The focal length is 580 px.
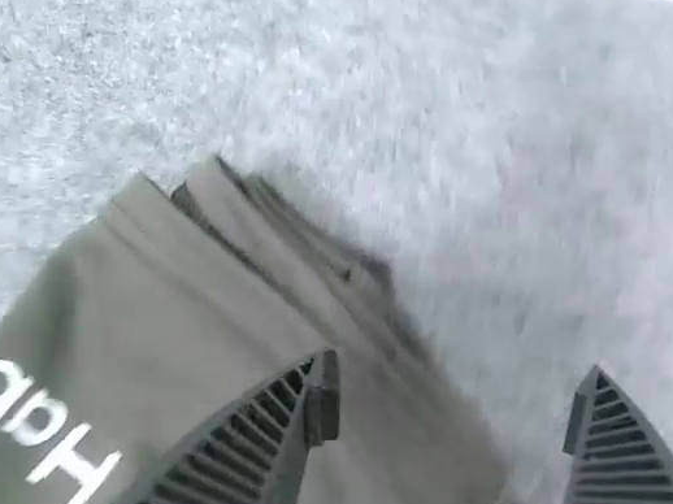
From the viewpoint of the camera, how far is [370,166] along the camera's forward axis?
8.49 inches

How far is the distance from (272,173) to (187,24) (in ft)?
0.215

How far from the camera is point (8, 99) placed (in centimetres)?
21.4

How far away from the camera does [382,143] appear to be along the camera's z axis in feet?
0.716

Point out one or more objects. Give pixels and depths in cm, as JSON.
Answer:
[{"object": "olive shirt", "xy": [146, 352], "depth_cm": 19.4}]

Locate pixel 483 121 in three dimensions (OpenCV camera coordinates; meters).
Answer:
(0.056, -0.050, 0.223)

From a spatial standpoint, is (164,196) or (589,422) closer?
(589,422)

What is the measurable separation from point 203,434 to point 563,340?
0.479 feet

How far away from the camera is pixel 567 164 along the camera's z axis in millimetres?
220

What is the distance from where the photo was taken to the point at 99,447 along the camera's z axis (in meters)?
0.186

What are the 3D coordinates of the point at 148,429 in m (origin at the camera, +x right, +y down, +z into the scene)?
(-0.059, 0.056, 0.188)

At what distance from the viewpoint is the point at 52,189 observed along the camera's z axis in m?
0.208

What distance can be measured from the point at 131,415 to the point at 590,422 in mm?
142

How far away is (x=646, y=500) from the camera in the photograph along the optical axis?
8.2 centimetres

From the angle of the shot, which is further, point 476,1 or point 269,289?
point 476,1

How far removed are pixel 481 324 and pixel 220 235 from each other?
0.096m

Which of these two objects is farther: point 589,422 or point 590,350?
point 590,350

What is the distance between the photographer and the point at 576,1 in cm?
23.9
